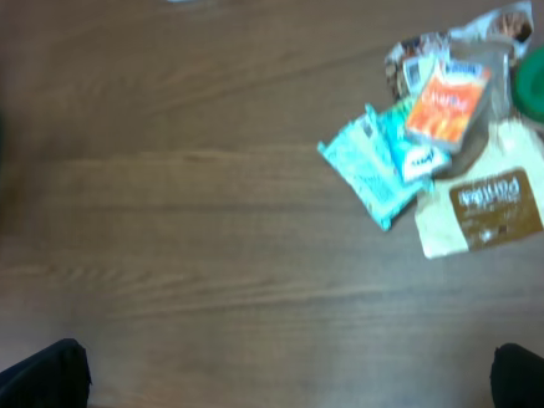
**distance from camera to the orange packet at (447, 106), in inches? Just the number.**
13.7

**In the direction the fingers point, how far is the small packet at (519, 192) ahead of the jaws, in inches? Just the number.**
10.4

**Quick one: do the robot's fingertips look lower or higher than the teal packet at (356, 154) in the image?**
lower

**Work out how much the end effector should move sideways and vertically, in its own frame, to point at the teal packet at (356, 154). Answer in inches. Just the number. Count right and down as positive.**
[+2.3, +2.0]

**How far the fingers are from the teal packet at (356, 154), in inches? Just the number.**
14.2

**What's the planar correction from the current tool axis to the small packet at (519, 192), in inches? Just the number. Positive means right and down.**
[+7.7, +2.3]

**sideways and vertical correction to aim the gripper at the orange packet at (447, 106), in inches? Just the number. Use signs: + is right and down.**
[+5.0, -0.5]

